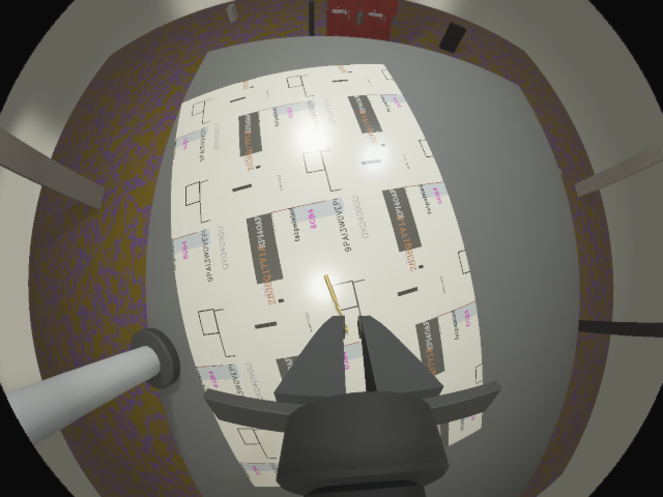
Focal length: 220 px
Input: If you measured from the camera, would the spot at pixel x=359, y=89 or the spot at pixel x=171, y=339 be closer?
Output: the spot at pixel x=171, y=339
Input: Find the distance between the spot at pixel x=270, y=51 and the camera.
Output: 31.8 cm
Input: Give me the range from the camera to the spot at pixel x=327, y=200.
Output: 27.3 cm
Input: Camera distance of the spot at pixel x=207, y=341?
Output: 23.8 cm
Input: The spot at pixel x=367, y=187 is how far from the camera?
Output: 27.8 cm
Input: The spot at pixel x=394, y=137 closer than 50 cm to the lens?
Output: yes
